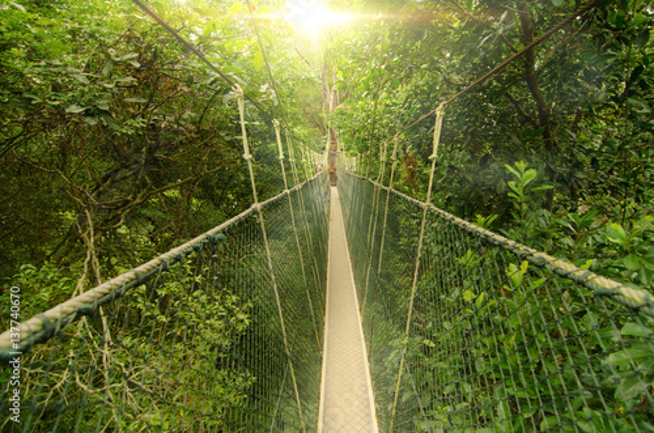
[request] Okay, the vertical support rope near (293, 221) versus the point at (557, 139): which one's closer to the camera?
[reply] the point at (557, 139)
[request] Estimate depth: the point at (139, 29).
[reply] about 8.0ft
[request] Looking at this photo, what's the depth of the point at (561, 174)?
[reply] about 5.5ft
